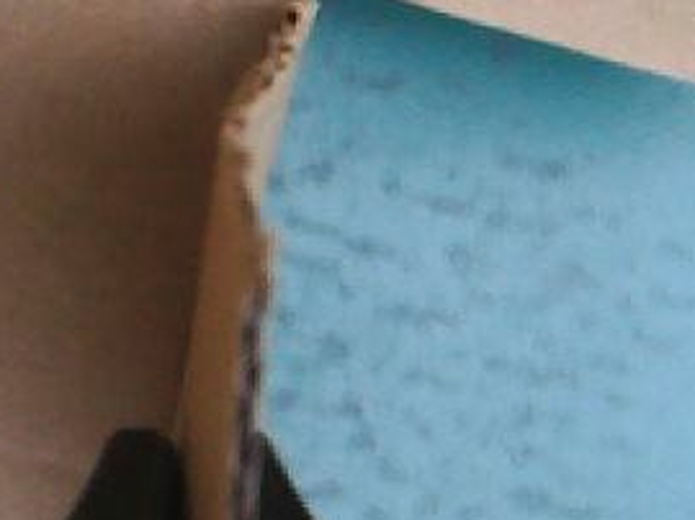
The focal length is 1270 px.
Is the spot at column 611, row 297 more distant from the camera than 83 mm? Yep
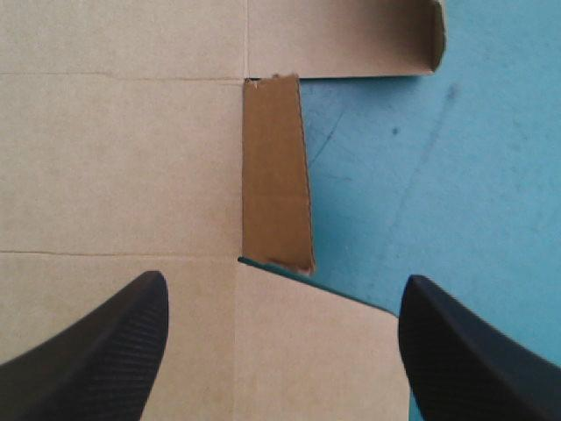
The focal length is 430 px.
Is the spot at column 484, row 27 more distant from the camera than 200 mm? Yep
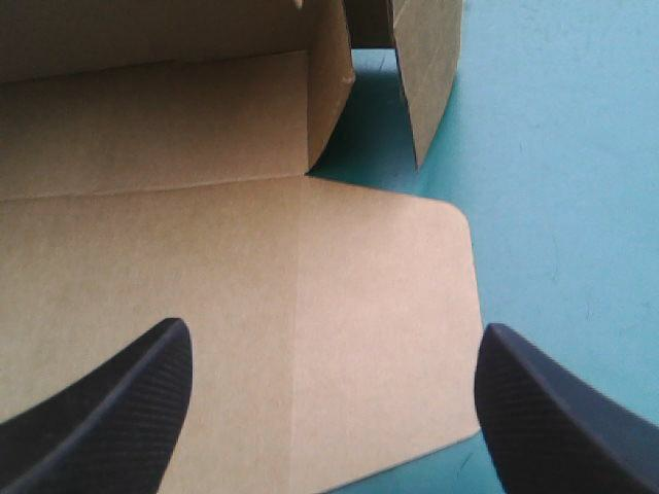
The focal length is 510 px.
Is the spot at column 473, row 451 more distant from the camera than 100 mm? Yep
